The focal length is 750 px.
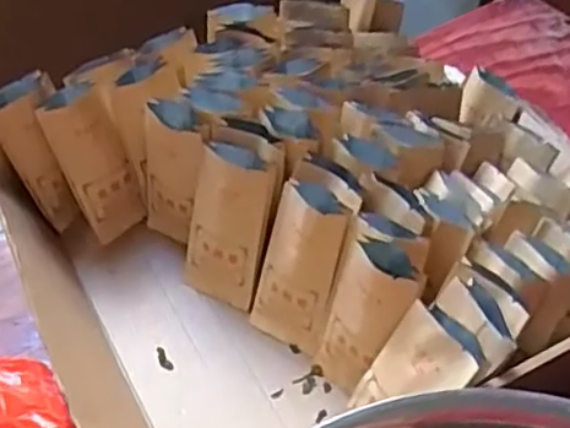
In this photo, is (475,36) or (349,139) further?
(475,36)

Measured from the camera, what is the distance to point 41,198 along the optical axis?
0.53m

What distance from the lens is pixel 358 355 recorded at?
1.474 feet

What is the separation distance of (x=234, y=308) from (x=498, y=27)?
1.288ft

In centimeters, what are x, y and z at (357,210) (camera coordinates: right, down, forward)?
(4.3, -0.2, 45.0)

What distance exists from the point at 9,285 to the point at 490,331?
324mm

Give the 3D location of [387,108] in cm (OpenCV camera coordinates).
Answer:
(6.8, -6.9, 50.2)

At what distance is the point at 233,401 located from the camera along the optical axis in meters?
0.47

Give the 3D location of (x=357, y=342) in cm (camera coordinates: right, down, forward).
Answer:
(4.3, 7.7, 44.6)

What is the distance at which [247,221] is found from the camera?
1.555ft

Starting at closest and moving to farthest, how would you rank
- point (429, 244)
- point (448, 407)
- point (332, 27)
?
point (448, 407) < point (429, 244) < point (332, 27)

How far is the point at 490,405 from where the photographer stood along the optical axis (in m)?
0.37

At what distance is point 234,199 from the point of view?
0.47m

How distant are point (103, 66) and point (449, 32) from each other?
34.2 cm

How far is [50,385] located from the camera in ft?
1.38

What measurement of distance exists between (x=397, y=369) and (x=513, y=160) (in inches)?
6.62

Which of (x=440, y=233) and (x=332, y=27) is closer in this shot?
(x=440, y=233)

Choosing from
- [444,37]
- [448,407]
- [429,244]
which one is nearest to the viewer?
[448,407]

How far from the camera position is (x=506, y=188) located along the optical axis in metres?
0.47

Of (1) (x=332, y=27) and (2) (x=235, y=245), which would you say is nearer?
(2) (x=235, y=245)

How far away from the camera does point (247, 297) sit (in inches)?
19.97

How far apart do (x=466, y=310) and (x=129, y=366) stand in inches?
8.56

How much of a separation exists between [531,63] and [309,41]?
256 mm
